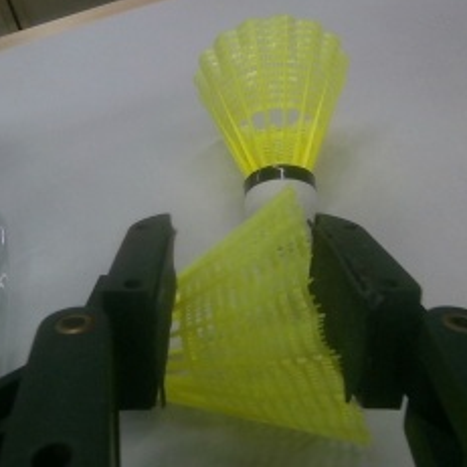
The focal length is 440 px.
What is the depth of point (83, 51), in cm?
31.6
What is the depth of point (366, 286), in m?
0.074
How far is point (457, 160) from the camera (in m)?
0.186
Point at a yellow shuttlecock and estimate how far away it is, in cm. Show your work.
Pixel: (269, 77)
Edge pixels: (244, 187), (283, 17)
Size in the image = sqrt((283 - 244)^2 + (187 - 17)^2) = 174 px
Physical size ≈ 6.6 cm
Distance = focal length * physical size / size in the image = 440 * 6.6 / 174 = 16.7 cm
